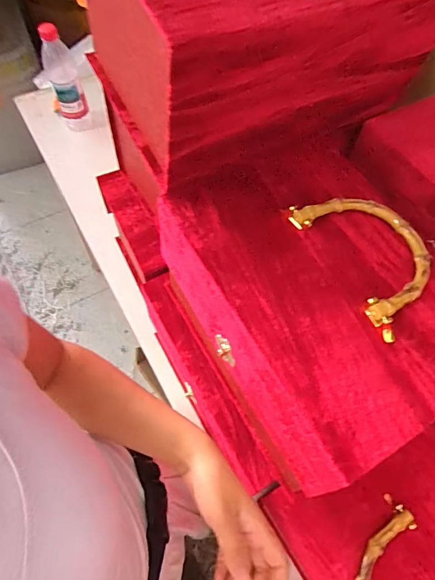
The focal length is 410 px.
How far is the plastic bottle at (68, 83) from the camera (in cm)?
88.4
